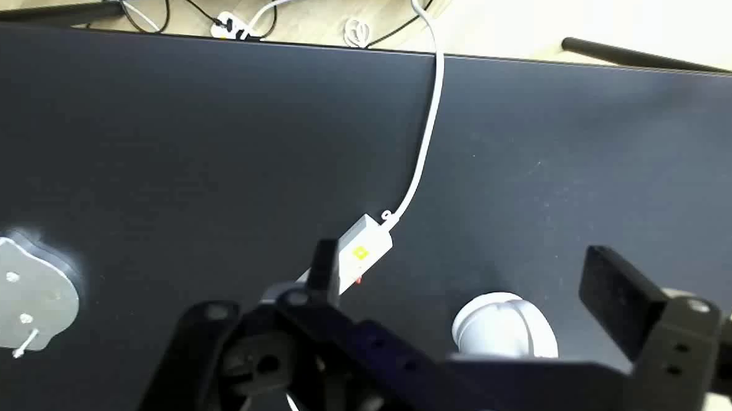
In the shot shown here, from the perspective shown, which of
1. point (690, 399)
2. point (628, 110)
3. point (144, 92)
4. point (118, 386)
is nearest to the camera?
point (690, 399)

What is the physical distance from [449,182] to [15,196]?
563mm

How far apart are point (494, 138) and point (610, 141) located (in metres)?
0.17

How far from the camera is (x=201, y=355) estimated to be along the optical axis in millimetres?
93

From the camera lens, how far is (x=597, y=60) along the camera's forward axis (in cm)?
137.8

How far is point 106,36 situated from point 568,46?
4.479 ft

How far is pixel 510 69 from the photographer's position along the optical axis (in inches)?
22.75

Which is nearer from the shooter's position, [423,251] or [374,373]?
[374,373]

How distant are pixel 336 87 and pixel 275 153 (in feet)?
0.38

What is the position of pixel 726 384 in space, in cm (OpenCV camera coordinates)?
(9.1, 4.5, 11.2)

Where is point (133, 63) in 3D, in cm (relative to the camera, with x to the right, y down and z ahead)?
(-26.7, -16.4, 52.9)

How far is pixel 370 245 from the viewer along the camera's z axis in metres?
0.63

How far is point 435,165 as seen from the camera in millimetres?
626

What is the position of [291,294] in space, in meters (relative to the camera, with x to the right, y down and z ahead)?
(-0.019, 0.023, 0.116)

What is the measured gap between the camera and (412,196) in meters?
0.64

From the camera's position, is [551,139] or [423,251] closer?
[551,139]

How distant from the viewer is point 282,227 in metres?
0.64

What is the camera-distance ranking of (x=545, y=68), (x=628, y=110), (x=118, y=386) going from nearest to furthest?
(x=545, y=68) < (x=628, y=110) < (x=118, y=386)

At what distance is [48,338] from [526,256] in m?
0.72

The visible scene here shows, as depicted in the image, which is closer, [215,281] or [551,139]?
[551,139]

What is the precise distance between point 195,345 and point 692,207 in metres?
0.82

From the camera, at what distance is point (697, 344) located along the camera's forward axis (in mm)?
91

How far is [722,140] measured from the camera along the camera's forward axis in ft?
2.16
